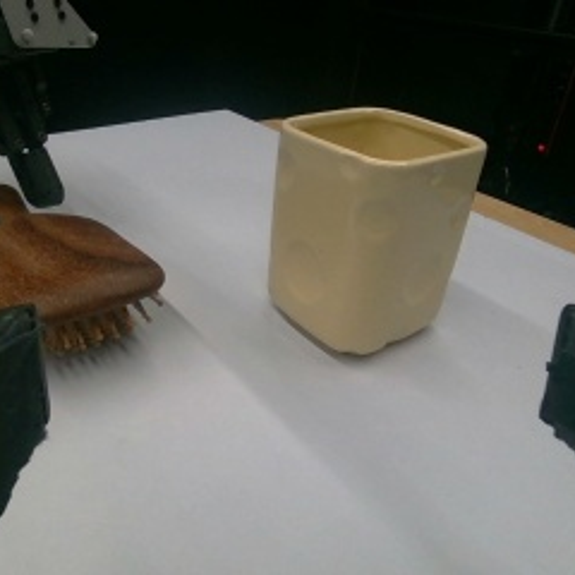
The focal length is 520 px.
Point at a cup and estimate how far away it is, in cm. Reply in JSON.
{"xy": [377, 166], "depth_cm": 21.5}
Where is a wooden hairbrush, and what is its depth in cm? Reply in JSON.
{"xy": [51, 259], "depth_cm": 25.6}
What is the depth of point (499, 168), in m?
1.795
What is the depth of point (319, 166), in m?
0.237
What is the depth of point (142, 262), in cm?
25.8
